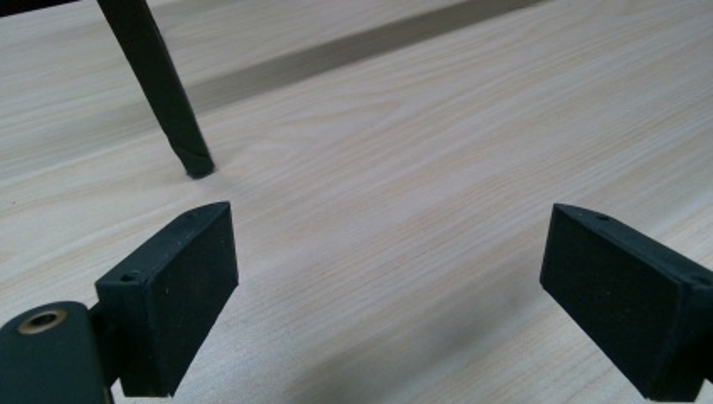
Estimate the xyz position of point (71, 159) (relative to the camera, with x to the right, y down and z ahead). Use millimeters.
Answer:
(-208, -32, 264)

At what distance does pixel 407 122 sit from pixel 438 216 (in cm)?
8.9

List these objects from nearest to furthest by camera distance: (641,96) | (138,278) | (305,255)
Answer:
(138,278)
(305,255)
(641,96)

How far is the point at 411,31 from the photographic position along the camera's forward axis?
0.367 metres

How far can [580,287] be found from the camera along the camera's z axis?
87 mm

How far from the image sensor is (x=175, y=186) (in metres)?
0.238

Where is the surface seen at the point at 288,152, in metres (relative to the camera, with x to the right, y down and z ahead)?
(-0.048, -0.035, 0.254)

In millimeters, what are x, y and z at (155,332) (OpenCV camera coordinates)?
(-37, 24, 67)

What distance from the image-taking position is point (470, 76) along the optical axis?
30.5cm

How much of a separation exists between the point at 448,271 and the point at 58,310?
0.160 m

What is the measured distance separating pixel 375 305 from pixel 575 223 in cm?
10.9

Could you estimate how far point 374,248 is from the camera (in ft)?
0.652

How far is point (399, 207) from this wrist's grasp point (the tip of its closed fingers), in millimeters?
104

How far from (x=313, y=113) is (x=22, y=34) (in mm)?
409

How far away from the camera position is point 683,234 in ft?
0.638

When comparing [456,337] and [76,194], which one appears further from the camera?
[76,194]

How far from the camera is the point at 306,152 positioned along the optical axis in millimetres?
253

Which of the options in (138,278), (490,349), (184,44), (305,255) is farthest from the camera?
(184,44)

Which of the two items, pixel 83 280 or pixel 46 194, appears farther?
pixel 46 194

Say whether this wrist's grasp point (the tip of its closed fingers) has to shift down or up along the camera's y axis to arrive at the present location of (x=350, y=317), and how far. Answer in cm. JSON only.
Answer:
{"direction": "down", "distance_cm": 4.7}

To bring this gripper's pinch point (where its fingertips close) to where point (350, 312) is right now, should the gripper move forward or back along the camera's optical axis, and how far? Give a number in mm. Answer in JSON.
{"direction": "forward", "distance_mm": 62}

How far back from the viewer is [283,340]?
0.168 metres

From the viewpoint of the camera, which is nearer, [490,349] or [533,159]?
[490,349]

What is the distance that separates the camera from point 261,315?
177 mm

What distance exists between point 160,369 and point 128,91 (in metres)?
0.331

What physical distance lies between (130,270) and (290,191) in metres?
0.164

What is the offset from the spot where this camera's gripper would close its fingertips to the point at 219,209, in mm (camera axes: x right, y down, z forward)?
(-45, -6, -20)
